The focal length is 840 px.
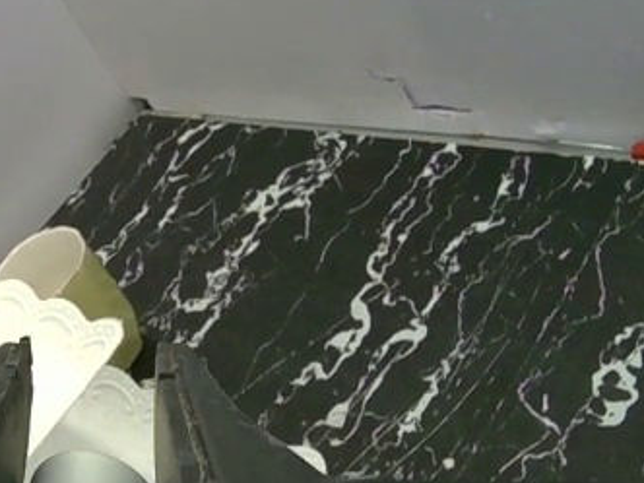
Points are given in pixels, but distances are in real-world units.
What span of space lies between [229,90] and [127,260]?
215 mm

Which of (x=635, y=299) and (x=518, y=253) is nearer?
(x=635, y=299)

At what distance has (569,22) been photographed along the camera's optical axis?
61.6 centimetres

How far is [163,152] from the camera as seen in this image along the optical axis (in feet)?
2.808

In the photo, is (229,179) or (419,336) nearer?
(419,336)

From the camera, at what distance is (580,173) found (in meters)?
0.639

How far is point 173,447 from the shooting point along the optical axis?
0.095 m

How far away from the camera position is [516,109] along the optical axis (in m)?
0.694

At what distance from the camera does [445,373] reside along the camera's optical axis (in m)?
0.556

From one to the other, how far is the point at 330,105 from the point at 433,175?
144mm

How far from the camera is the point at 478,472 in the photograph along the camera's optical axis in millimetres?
503

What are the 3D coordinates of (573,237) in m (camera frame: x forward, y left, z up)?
(0.600, -0.159, 0.002)

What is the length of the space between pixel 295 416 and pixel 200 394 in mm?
469

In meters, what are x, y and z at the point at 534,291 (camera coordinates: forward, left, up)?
(0.580, -0.131, -0.033)

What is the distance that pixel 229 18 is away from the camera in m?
0.782

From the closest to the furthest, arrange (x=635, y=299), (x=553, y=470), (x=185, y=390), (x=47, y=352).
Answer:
(x=185, y=390) → (x=47, y=352) → (x=553, y=470) → (x=635, y=299)

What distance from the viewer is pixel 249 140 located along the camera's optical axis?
2.678ft

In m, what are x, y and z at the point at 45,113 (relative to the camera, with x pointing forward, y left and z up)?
(0.887, 0.302, 0.142)

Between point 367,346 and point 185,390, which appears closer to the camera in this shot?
point 185,390

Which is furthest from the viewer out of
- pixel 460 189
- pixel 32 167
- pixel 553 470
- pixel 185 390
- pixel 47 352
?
pixel 32 167

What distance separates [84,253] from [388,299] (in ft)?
0.717

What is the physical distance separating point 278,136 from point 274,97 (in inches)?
1.79

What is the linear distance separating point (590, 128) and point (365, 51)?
186 mm
